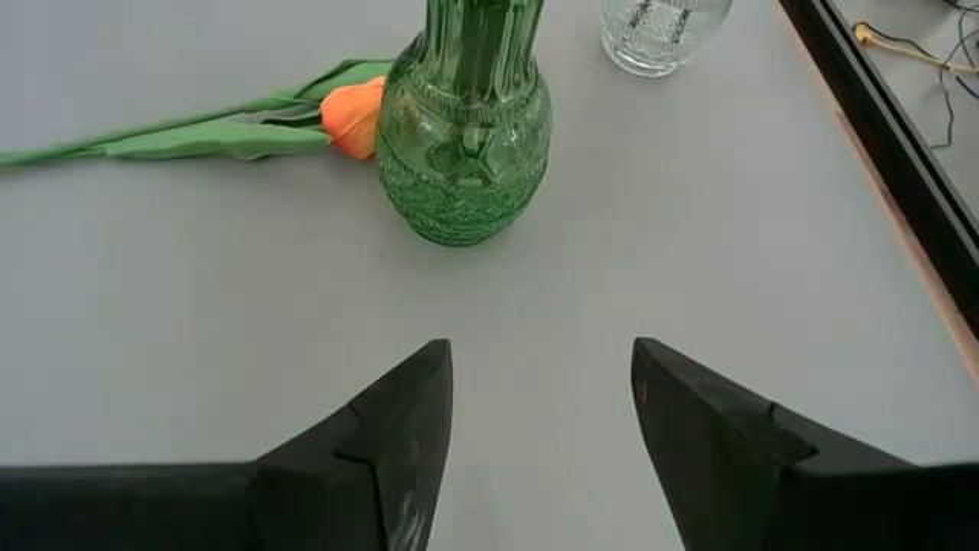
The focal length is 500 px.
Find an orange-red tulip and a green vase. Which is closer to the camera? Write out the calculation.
Orange-red tulip: at (352, 106), depth ≈ 23.2 cm
Green vase: at (464, 129), depth ≈ 17.6 cm
Comparison: 17.6 < 23.2
Answer: green vase
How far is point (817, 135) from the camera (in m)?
0.32
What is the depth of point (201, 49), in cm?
27.0
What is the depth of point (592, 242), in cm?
25.6
